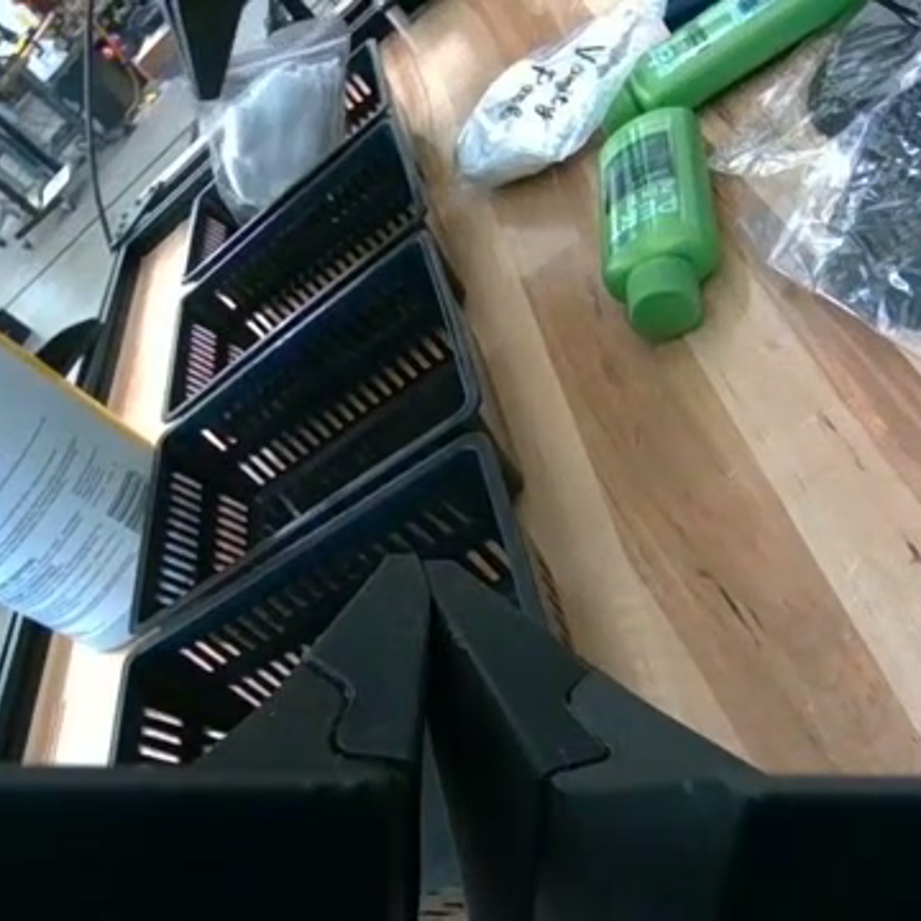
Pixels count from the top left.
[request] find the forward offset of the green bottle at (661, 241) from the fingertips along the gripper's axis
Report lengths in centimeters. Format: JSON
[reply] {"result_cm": 18}
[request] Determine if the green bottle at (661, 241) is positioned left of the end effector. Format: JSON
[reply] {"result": false}
